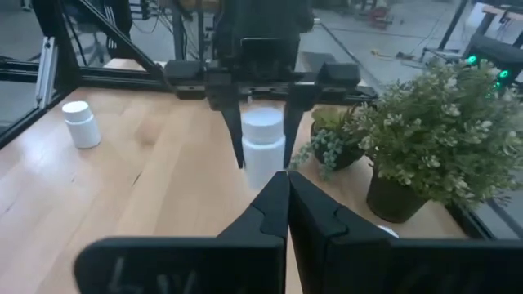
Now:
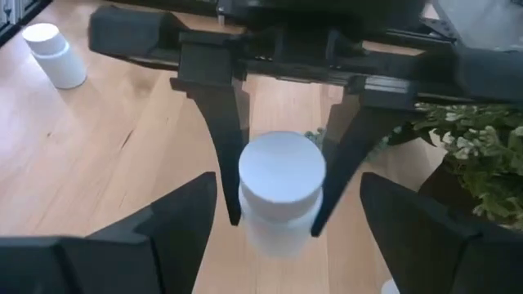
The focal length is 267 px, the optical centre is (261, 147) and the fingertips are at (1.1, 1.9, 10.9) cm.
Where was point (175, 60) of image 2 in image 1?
[203, 84]
